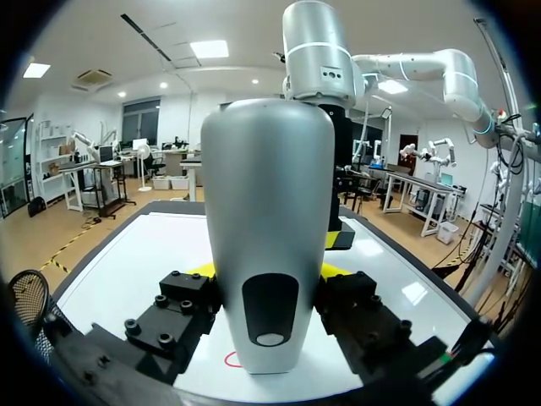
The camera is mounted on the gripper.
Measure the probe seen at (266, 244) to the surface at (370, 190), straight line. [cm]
261.0 centimetres
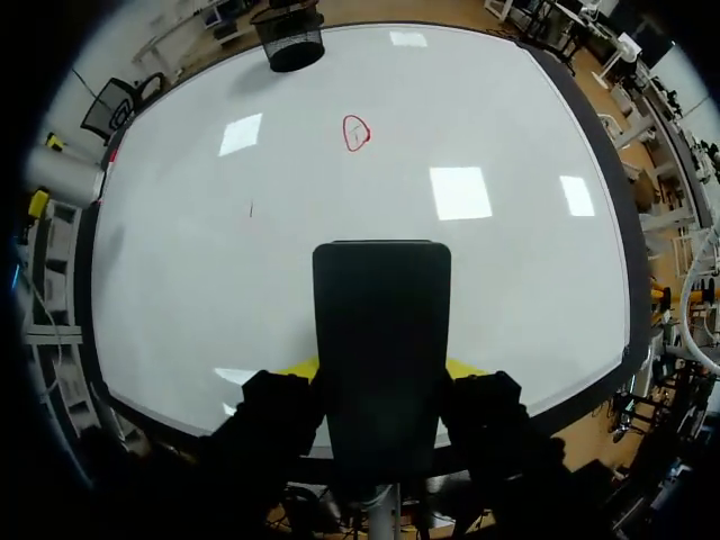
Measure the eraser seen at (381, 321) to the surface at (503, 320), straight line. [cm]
15.4 centimetres
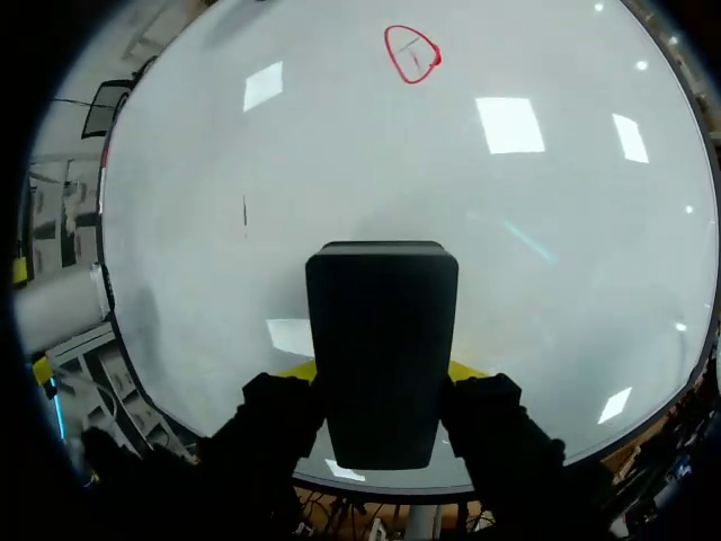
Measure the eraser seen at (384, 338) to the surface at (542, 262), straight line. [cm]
7.9 centimetres
